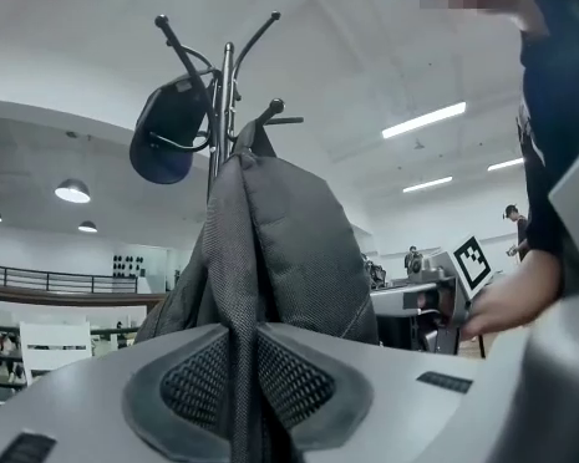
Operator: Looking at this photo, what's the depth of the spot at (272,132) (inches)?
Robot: 100.2 inches or so.
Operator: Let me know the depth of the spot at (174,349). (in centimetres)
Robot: Close to 6.1 centimetres.
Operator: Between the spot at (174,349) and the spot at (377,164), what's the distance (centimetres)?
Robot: They're about 503.4 centimetres apart.
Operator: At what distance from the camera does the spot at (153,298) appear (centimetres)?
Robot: The depth is 97.5 centimetres.
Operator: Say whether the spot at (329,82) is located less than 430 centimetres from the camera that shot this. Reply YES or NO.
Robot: YES
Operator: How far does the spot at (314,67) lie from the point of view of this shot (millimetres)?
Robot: About 2147 millimetres.
